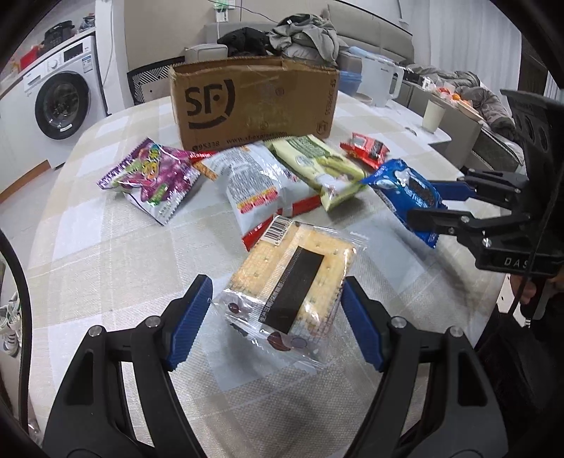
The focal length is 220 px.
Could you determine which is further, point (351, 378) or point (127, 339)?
point (351, 378)

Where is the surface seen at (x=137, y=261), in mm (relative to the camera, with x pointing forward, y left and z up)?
(186, 142, -40)

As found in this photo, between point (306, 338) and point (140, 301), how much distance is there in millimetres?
154

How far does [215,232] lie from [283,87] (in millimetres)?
211

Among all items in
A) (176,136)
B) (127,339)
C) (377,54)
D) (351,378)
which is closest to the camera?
(127,339)

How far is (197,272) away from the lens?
0.611 ft

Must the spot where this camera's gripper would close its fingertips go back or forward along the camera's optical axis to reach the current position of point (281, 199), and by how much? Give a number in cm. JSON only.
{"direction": "forward", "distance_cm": 8.2}

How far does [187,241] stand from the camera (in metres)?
0.208

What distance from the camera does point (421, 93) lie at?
1.089m

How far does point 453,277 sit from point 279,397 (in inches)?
9.20

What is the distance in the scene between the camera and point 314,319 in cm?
9.8

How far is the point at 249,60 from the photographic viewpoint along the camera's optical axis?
1.164ft

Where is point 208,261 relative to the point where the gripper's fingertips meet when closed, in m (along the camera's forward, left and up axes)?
(0.064, 0.064, -0.002)

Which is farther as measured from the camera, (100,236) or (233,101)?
(233,101)

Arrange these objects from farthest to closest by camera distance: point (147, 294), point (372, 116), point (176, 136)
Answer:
point (372, 116)
point (176, 136)
point (147, 294)

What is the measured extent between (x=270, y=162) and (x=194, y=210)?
0.101 m

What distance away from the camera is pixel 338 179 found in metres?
0.225

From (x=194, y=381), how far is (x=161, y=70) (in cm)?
260.8

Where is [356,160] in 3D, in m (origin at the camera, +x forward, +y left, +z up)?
(0.324, -0.129, 0.099)

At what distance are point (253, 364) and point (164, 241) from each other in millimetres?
150

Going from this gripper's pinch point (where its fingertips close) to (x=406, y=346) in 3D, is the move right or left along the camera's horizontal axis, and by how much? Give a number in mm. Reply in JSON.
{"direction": "right", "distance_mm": 47}

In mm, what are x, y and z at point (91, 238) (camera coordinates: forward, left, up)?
(194, 228, -20)

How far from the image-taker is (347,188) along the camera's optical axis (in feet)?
0.719

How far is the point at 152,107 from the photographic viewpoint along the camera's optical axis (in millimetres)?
479

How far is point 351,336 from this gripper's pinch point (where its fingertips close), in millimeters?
90

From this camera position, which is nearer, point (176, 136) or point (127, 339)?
point (127, 339)

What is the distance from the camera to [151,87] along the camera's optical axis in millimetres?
1742
